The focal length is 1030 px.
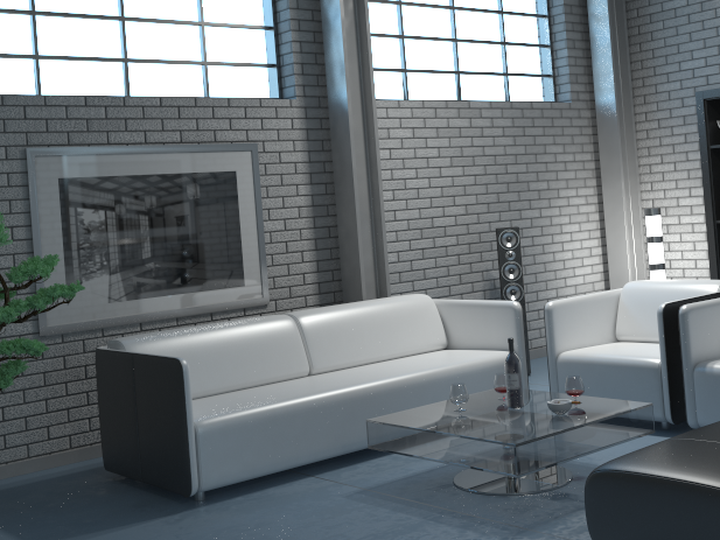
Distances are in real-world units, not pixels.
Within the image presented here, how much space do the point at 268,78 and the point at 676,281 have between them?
2.87m

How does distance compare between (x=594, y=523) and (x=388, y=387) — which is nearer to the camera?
(x=594, y=523)

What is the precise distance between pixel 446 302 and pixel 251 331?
4.55ft

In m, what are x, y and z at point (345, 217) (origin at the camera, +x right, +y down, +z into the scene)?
(-0.09, -0.34, 6.67)

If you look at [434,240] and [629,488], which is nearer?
[629,488]

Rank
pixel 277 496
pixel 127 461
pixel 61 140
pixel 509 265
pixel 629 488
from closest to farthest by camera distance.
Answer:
pixel 629 488
pixel 277 496
pixel 127 461
pixel 61 140
pixel 509 265

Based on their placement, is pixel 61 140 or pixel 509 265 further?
pixel 509 265

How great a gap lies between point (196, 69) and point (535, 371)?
321cm

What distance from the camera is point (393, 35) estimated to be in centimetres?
744

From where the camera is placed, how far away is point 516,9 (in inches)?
327

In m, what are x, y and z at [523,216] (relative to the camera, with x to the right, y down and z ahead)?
(1.27, -0.42, 8.04)

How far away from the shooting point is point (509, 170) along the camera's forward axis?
794cm

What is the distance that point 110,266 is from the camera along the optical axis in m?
5.81

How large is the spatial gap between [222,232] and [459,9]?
2889mm

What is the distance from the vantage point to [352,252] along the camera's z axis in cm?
664

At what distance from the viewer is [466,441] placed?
469 cm

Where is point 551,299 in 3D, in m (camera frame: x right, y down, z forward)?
(1.51, 0.23, 8.23)

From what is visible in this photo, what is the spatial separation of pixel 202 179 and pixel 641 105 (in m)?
4.09

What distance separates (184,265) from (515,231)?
2421 mm

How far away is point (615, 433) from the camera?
14.6 feet

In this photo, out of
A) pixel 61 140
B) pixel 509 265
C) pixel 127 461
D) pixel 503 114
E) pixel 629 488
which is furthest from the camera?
pixel 503 114

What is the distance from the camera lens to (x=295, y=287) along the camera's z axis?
21.8 ft

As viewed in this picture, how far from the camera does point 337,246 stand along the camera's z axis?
6.87m
